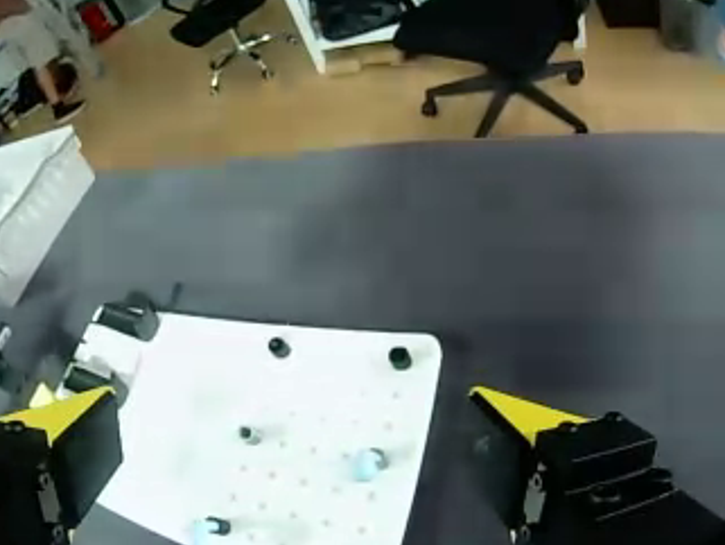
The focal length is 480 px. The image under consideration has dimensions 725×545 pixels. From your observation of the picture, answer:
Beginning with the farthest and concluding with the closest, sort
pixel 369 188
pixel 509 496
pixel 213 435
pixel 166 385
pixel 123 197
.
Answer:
1. pixel 123 197
2. pixel 369 188
3. pixel 166 385
4. pixel 213 435
5. pixel 509 496

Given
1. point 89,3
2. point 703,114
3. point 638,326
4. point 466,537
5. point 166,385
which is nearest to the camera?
point 466,537

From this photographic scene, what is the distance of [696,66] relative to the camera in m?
1.354

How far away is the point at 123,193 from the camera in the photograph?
50.7 cm

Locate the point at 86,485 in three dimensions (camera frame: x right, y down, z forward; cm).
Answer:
(-5.4, 4.5, 7.9)

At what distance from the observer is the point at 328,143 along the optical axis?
169.0 centimetres

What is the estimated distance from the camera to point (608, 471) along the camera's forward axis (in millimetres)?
70

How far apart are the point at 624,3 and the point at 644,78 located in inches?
16.62

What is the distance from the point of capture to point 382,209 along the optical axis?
36.4 centimetres

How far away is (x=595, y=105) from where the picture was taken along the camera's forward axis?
1399 mm

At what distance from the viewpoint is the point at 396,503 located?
231 millimetres

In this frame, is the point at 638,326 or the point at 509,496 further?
the point at 638,326

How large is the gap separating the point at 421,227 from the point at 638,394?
0.189 m

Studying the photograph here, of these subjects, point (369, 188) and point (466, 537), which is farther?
point (369, 188)

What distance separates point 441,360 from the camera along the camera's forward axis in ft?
0.912

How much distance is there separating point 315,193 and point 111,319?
200mm

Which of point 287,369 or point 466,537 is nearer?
point 466,537

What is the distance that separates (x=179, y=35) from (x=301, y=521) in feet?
7.583

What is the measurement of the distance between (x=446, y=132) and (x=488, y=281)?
1.346 m

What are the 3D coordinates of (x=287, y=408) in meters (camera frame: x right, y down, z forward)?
(-0.044, 0.083, 0.282)

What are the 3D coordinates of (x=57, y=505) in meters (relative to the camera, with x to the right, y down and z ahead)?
(-0.052, 0.043, 0.065)

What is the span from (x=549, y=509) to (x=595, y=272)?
0.240 metres

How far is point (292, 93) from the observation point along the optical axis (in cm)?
198.5
